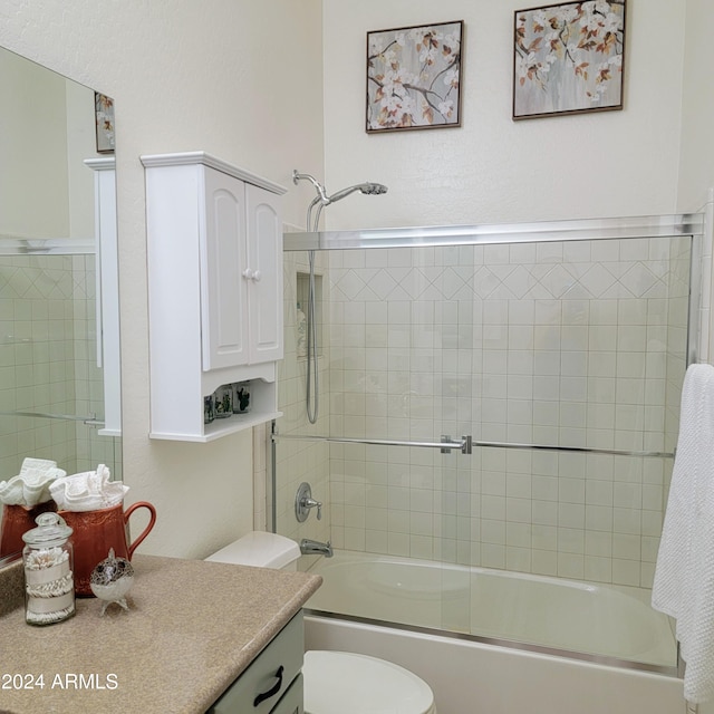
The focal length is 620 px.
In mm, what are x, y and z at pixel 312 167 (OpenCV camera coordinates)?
(-218, -934, 3047)

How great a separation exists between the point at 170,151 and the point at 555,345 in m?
1.65

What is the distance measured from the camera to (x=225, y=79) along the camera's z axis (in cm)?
216

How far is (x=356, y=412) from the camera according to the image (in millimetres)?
2605

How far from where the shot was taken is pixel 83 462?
1.49 meters

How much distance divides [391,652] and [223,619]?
1367 mm

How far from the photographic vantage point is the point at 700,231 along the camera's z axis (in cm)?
206

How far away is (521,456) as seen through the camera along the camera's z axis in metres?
2.65

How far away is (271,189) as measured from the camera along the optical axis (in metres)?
2.06

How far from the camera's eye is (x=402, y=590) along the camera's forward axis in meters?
2.52

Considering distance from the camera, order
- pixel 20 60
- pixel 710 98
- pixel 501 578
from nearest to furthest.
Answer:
1. pixel 20 60
2. pixel 710 98
3. pixel 501 578

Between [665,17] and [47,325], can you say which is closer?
[47,325]

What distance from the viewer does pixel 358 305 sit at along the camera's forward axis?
258cm

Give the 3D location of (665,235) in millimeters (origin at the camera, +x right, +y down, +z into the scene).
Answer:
(1063, -417, 2127)

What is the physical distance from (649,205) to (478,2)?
1255mm

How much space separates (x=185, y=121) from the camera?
1.92 meters

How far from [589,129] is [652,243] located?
877 mm

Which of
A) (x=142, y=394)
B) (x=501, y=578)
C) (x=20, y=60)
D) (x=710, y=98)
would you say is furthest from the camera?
(x=501, y=578)

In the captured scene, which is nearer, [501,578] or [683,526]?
[683,526]

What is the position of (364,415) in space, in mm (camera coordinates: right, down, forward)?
(30, 246, 2594)

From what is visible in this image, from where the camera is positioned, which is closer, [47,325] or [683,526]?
[47,325]

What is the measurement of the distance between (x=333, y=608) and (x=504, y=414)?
107 cm

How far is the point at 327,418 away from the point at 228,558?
0.77 meters
